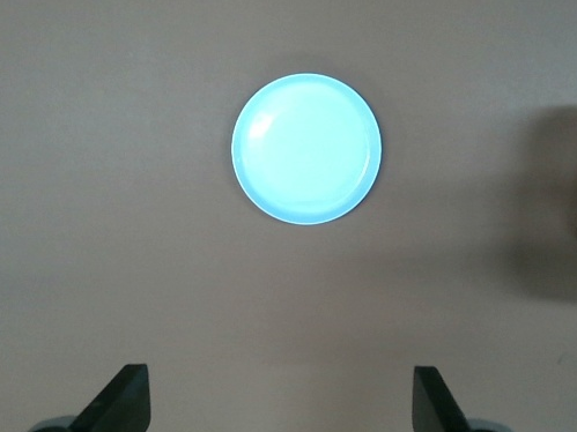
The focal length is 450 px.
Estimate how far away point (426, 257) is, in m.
0.594
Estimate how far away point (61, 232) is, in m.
0.595
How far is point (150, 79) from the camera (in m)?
0.562
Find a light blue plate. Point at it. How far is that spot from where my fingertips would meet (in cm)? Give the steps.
Where the fingertips would meet: at (280, 391), depth ≈ 16.4 cm
Light blue plate: at (307, 147), depth ≈ 56.9 cm
Forward = object depth - fingertip depth = 56.9 - 16.4 = 40.5 cm
Right of the fingertips ≈ 0.8 cm
Down from the fingertips ≈ -15.7 cm
Distance = √(forward² + right² + down²) = √(40.5² + 0.8² + (-15.7)²) = 43.4 cm
